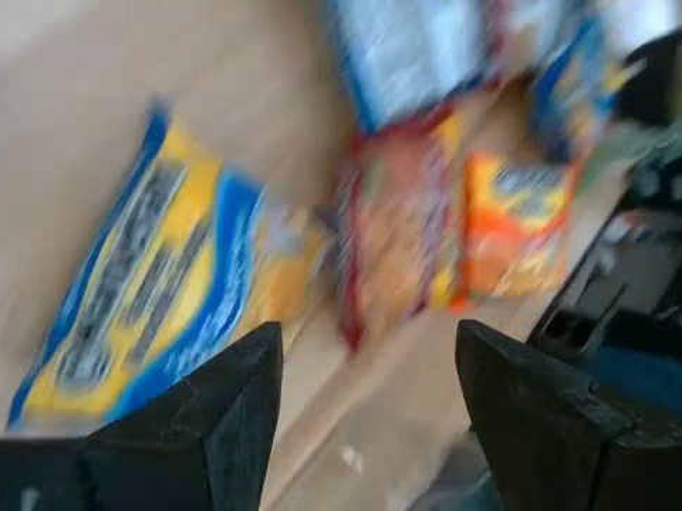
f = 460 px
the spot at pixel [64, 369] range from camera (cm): 17.1
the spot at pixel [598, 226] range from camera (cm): 51.7
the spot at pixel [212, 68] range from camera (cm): 21.3
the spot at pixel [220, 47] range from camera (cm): 21.3
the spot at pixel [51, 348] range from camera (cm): 17.0
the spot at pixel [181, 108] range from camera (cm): 20.7
